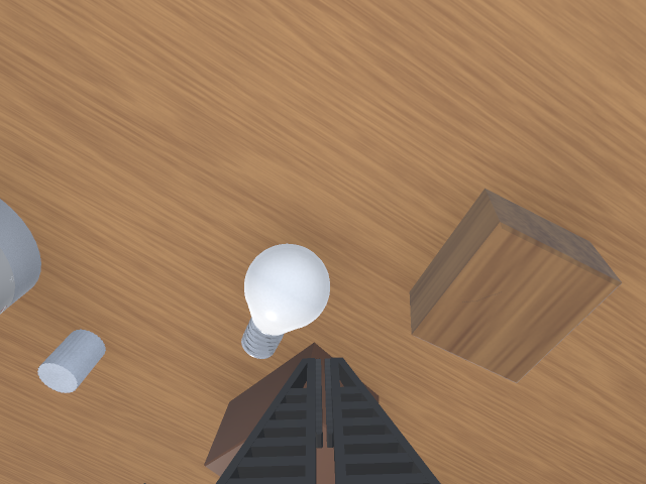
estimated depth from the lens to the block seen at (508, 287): 5.1 in
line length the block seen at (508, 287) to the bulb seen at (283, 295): 2.7 in
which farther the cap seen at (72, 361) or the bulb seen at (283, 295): the cap
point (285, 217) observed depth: 6.2 in
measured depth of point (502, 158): 5.4 in
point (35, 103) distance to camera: 5.9 in
